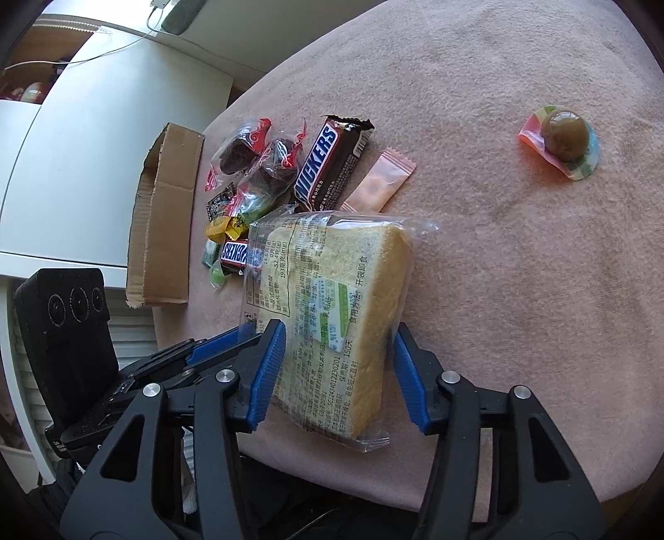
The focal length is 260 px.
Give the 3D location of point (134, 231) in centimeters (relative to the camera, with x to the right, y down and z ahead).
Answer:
(-35.2, -5.5, 34.7)

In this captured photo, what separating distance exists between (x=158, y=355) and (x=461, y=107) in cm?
25.7

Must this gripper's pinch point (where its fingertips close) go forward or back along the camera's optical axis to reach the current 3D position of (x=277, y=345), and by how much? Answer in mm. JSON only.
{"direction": "back", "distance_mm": 26}

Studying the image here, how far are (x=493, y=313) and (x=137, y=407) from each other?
140 mm

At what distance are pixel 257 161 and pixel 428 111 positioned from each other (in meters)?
0.113

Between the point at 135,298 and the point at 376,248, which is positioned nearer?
the point at 376,248

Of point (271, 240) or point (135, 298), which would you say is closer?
point (271, 240)

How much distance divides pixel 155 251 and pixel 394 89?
0.940ft

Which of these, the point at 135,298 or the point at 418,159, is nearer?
the point at 418,159

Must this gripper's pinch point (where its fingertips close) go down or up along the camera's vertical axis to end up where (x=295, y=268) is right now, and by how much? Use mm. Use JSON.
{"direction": "up", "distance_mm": 34}

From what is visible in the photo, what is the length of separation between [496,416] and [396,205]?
11.1 cm

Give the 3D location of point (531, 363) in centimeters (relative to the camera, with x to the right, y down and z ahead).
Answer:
(8.5, 4.4, 8.0)

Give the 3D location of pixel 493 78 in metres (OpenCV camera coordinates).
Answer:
(0.091, -0.105, 0.095)

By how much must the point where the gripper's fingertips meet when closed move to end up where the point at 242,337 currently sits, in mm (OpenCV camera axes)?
(-57, 9, 15)

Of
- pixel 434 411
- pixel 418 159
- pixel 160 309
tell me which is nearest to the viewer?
pixel 434 411

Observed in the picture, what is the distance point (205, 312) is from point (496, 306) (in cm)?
25.8

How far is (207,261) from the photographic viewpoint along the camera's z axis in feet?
0.807

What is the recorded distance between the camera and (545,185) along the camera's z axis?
8.2cm

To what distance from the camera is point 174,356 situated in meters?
0.141

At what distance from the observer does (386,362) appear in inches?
4.31

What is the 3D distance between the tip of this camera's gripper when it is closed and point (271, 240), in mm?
60

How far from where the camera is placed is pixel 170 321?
32.0cm

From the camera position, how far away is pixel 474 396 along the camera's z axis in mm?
63

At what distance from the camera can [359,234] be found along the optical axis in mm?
102

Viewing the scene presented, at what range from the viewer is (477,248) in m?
0.103

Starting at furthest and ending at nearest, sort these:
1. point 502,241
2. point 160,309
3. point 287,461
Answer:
point 160,309, point 287,461, point 502,241

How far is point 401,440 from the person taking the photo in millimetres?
111
